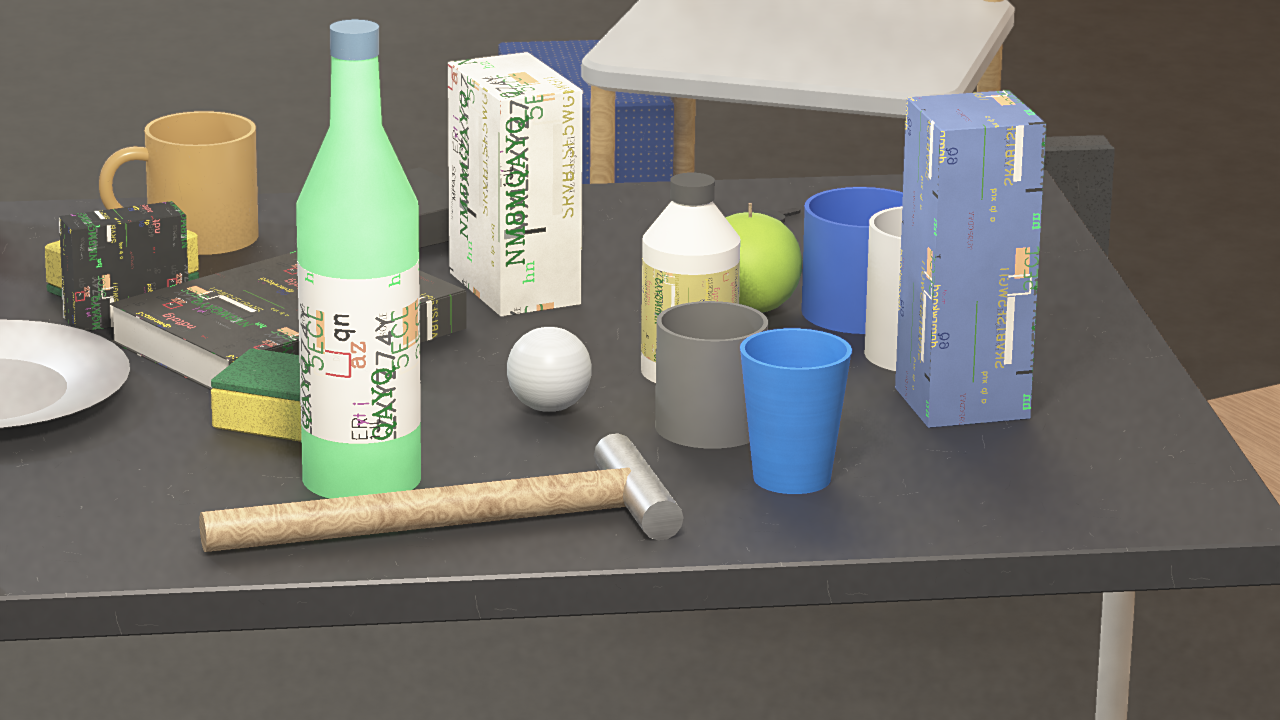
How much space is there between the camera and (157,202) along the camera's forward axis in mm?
2818

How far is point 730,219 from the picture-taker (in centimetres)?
270.2

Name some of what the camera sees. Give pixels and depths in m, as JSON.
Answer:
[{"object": "box", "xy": [969, 257], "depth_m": 2.487}]

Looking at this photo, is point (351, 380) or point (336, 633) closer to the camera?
point (351, 380)

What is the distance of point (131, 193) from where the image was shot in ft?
17.265

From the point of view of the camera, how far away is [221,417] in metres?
2.505

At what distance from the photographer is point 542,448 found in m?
2.487

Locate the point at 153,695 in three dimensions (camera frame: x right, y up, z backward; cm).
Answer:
(-49.2, -33.9, -384.3)

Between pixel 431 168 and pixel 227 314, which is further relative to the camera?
pixel 431 168

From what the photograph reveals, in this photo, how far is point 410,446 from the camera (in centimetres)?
241.0

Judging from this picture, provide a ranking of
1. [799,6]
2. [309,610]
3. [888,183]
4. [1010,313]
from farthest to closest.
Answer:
[799,6], [888,183], [1010,313], [309,610]

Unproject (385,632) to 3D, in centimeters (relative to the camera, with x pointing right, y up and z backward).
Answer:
(-26.7, -28.5, -398.4)

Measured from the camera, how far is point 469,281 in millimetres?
2754

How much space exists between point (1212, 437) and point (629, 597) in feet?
1.454

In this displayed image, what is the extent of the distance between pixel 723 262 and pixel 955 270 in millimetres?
167

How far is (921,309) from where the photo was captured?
2519 millimetres

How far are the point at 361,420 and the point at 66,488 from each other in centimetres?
19.8

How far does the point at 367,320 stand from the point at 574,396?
0.215 metres
